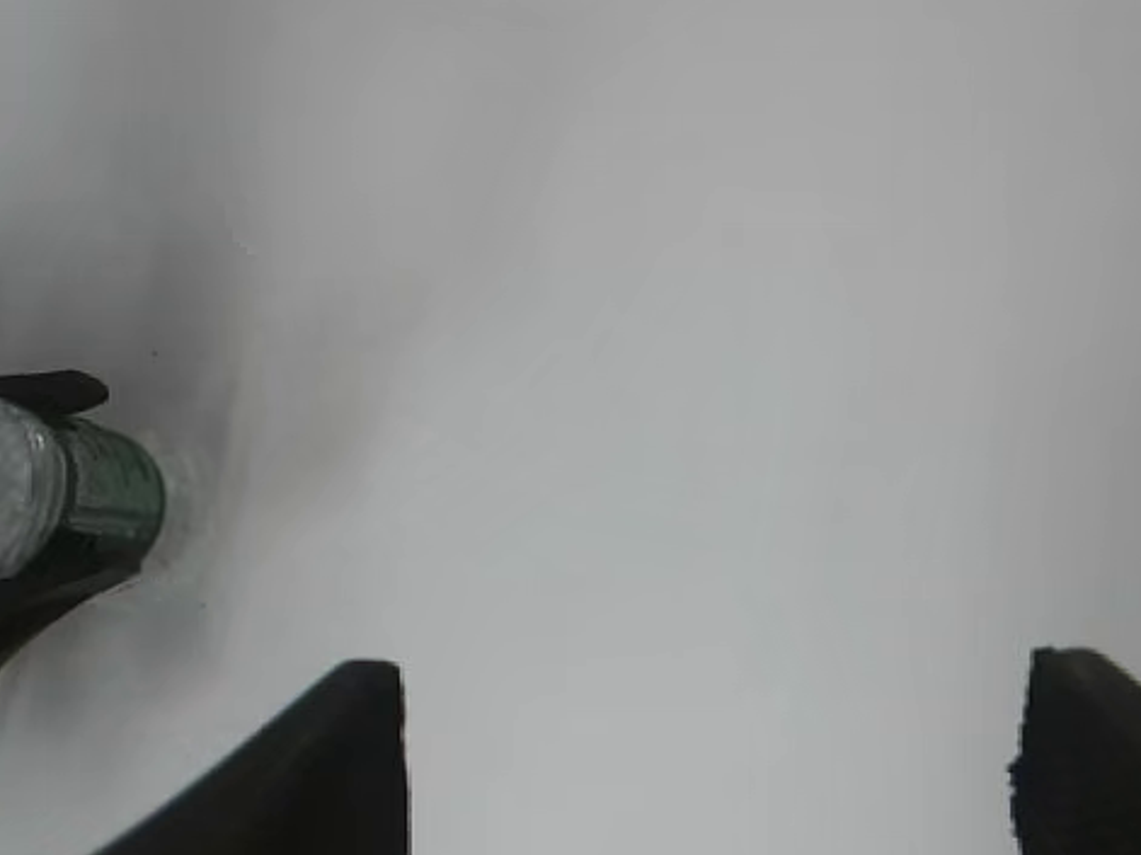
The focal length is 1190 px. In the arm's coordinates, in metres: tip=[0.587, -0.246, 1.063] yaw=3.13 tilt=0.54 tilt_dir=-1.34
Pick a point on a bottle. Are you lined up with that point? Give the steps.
Bottle: at (56, 495)
Going straight down, the gripper lands at: (823, 648)
Error right in the picture: about -0.219 m
Error up in the picture: about 0.049 m
Picture right, in the arm's axes = (cos(yaw), sin(yaw)) = (cos(3.13), sin(3.13)) = (-1.000, 0.012)
Picture up, in the arm's axes = (-sin(yaw), cos(yaw)) = (-0.012, -1.000)
Move = error right * picture right + error up * picture up = -0.219 * (-1.000, 0.012) + 0.049 * (-0.012, -1.000) = (0.218, -0.052) m
New position = tip + move = (0.587, -0.246) + (0.218, -0.052) = (0.805, -0.298) m
Length of the move = sqrt(0.218^2 + (-0.052)^2) = 0.224 m
Lined up (within 0.02 m)? 0.224 >= 0.02, so no
